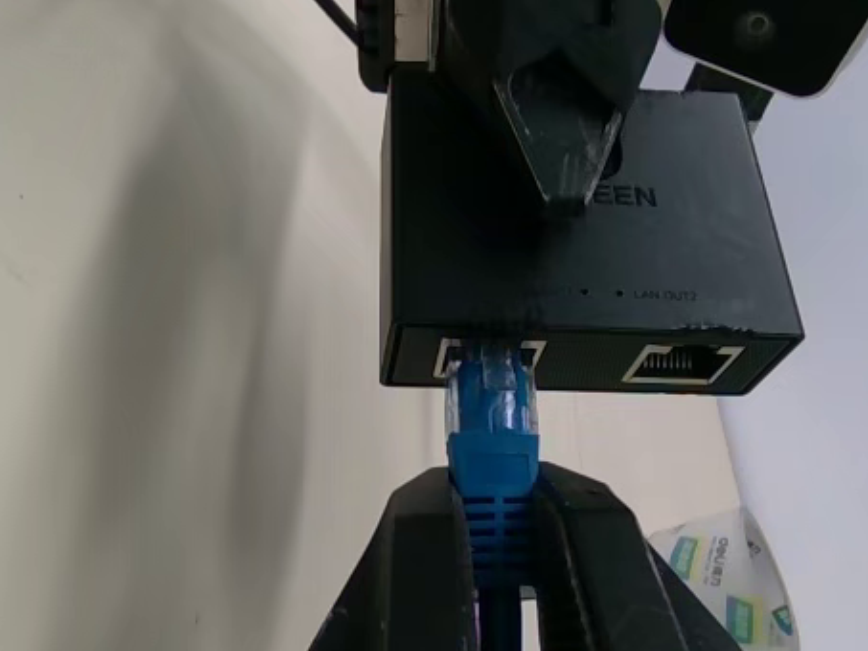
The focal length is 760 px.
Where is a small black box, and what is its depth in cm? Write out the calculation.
Pixel: (658, 291)
Edges: (383, 228), (777, 238)
Size in the image = sqrt((777 - 383)^2 + (238 - 228)^2) = 394 px
True size: about 5.8 cm
Depth = focal length * true size / size in the image = 760 * 5.8 / 394 = 11.2 cm
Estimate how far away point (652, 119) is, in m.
0.119
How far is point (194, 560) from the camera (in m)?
0.172
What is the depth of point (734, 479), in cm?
70.8
